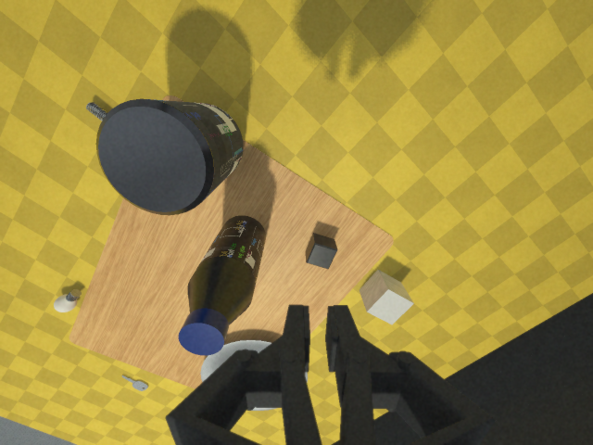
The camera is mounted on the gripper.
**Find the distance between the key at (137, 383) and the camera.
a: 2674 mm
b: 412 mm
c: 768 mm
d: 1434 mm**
b: 412 mm

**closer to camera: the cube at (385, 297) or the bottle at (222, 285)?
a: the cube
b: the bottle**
b: the bottle

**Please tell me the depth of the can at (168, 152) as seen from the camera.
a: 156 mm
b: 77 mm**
a: 156 mm

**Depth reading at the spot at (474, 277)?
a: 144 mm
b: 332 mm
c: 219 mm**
b: 332 mm

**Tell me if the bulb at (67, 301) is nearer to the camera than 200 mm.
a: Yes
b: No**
b: No

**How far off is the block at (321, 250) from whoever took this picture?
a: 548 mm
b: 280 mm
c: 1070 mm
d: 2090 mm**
b: 280 mm

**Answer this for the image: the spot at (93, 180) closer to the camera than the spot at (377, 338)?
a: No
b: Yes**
b: Yes

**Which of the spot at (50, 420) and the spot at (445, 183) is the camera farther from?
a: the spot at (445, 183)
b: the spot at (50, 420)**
b: the spot at (50, 420)

